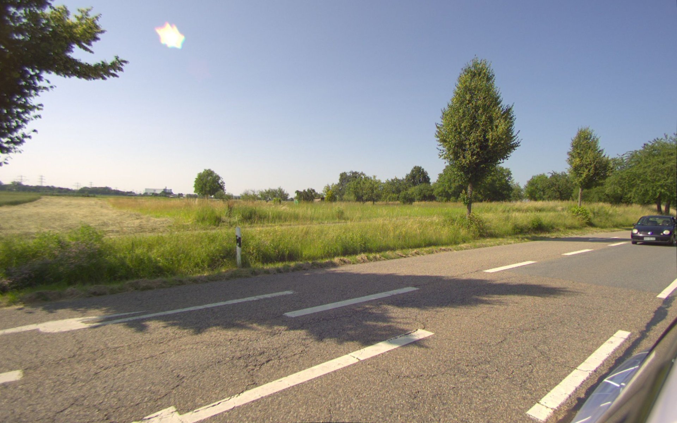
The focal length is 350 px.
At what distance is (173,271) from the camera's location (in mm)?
8847

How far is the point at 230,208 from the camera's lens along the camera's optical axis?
1730cm

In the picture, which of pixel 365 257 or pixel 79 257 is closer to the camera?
pixel 79 257

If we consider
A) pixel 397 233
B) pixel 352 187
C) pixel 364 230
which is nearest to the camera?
pixel 364 230

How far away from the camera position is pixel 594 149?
31064 mm

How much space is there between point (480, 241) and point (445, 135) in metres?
6.07

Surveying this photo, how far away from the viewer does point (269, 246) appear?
11.1 metres

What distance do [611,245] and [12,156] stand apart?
69.6 ft

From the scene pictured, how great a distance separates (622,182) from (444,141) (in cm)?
4432

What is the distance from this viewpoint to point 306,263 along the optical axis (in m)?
9.28

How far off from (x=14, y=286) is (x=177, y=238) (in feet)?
12.7

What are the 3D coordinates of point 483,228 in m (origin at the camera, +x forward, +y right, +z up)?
(19.93, 8.52, -1.17)

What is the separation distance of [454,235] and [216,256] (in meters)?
12.2

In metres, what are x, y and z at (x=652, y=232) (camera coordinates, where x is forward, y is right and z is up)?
(16.70, 15.22, -1.16)

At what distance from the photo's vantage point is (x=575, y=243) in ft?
55.0

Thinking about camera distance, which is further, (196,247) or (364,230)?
(364,230)

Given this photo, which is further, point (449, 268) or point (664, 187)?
point (664, 187)

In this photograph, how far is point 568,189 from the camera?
235ft

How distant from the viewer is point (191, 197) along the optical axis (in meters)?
17.0

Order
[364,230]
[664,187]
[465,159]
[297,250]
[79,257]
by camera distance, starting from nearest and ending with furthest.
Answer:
[79,257], [297,250], [364,230], [465,159], [664,187]

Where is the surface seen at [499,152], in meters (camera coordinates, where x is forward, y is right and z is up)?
(19.03, 9.00, 2.88)

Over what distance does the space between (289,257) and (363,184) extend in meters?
55.8

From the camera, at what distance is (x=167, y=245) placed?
9488 mm
